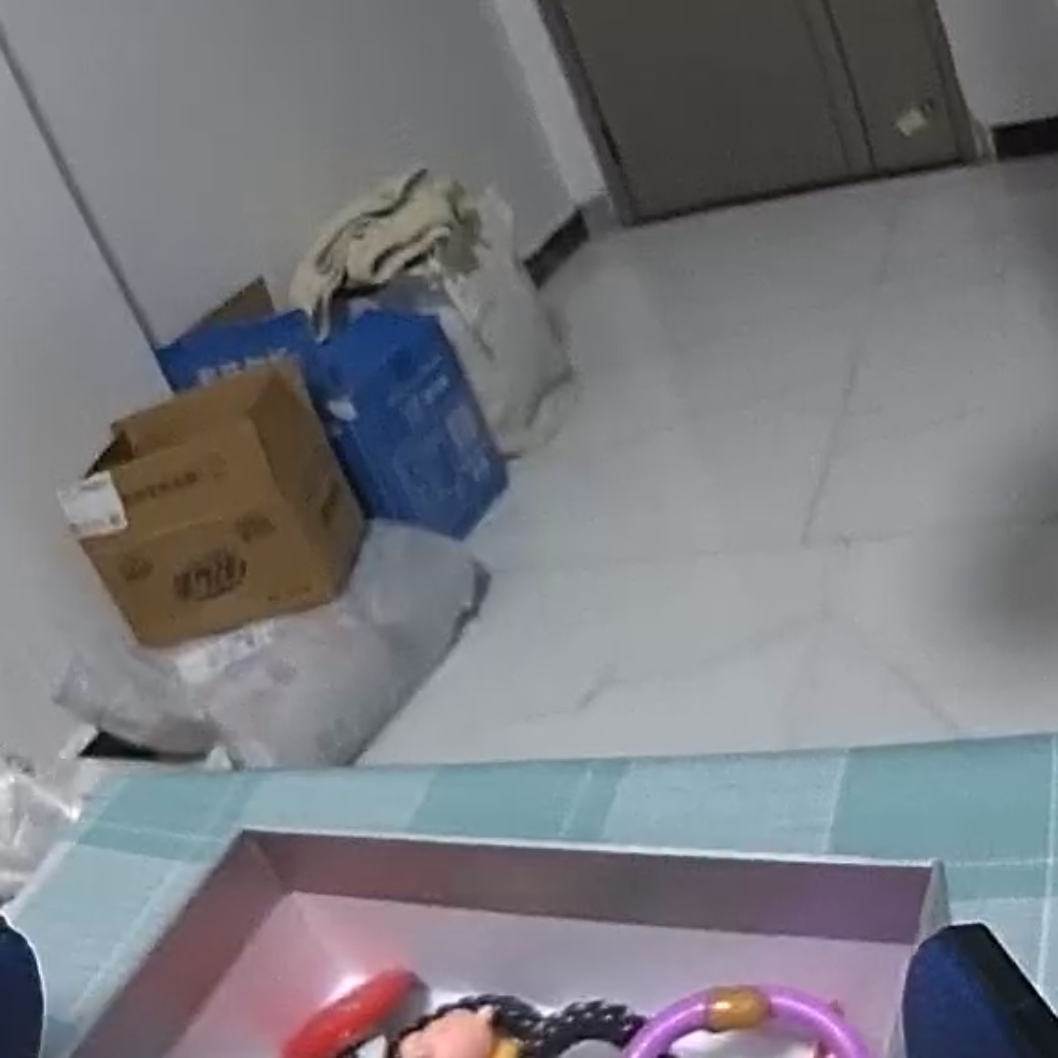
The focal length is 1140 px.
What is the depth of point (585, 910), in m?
0.252
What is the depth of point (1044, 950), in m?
0.235
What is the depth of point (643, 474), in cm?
149.3
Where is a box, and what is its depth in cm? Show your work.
Pixel: (219, 511)
Endpoints: (92, 564), (336, 464)
Apparent size = √((336 − 92)² + (564 − 464)²) = 264 px
Physical size ≈ 29.6 cm
Depth = focal length × physical size / apparent size = 1140 × 29.6 / 264 = 127.8 cm
